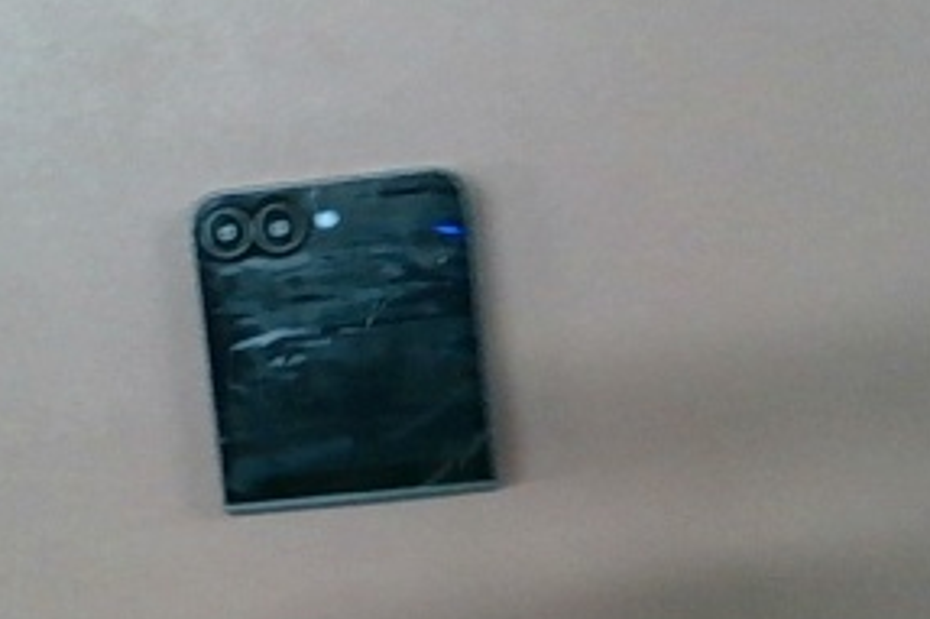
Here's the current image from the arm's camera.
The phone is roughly 7 cm across.
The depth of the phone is 32 cm.
